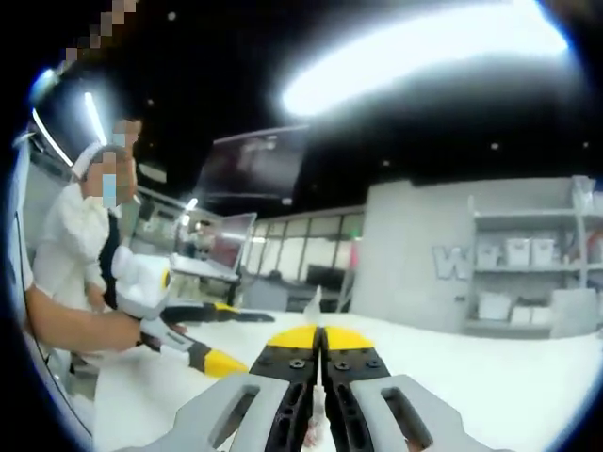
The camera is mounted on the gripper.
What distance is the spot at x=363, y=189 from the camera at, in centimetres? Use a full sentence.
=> In camera coordinates, the spot at x=363, y=189 has a depth of 348.3 cm.
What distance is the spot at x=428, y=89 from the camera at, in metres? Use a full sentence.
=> The camera sees the spot at x=428, y=89 at a depth of 1.319 m.
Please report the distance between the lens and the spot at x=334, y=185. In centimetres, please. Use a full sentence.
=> Relative to the camera, the spot at x=334, y=185 sits at a depth of 365.4 cm.
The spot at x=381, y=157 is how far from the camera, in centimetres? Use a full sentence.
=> The spot at x=381, y=157 sits 255.8 cm from the camera.
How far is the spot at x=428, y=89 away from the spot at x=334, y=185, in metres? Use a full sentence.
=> distance from the spot at x=428, y=89 to the spot at x=334, y=185 is roughly 2.492 m
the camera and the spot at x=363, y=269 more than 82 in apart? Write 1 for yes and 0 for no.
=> 1
